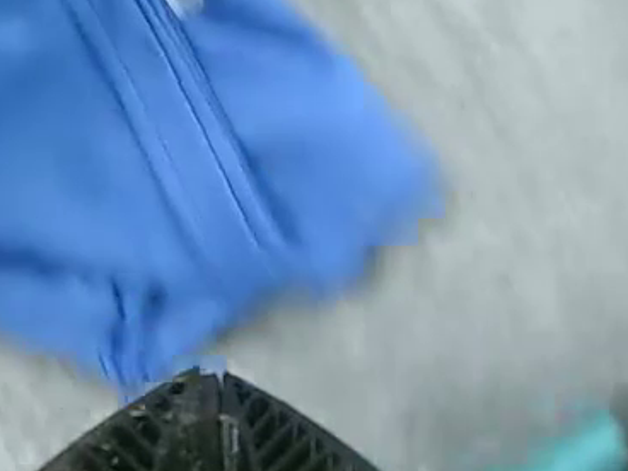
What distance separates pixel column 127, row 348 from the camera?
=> 23.5 cm
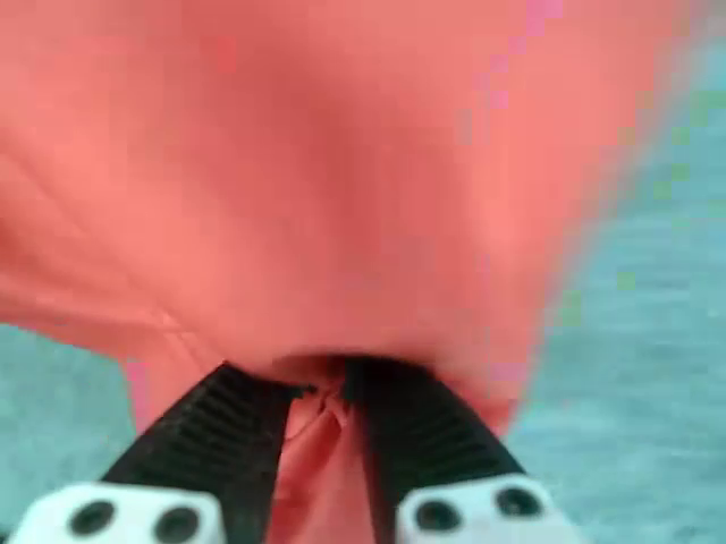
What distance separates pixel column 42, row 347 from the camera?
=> 14.2 cm
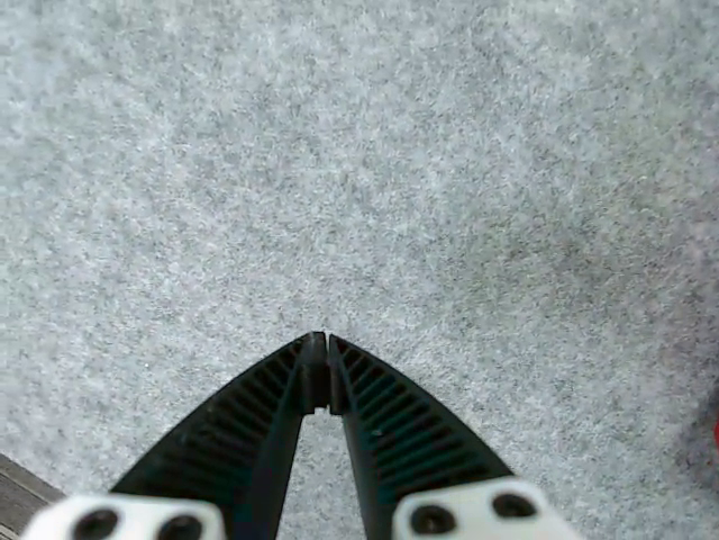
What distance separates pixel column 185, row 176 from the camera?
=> 19.2 cm
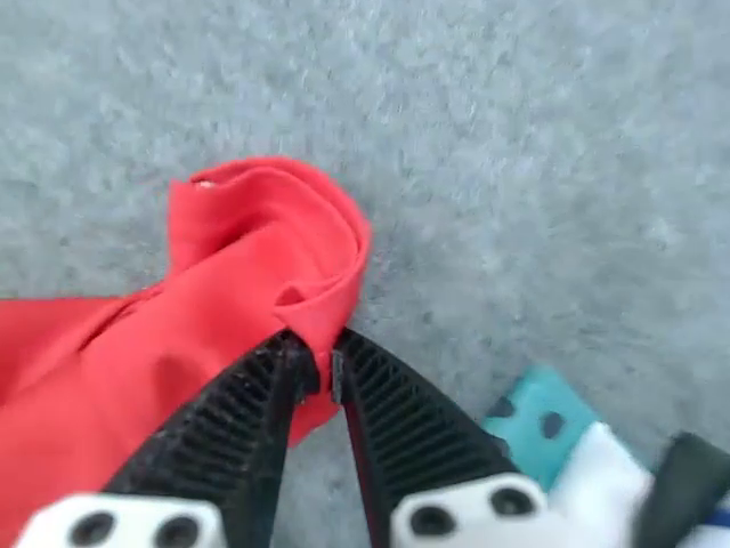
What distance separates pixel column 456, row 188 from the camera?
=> 18.1 cm
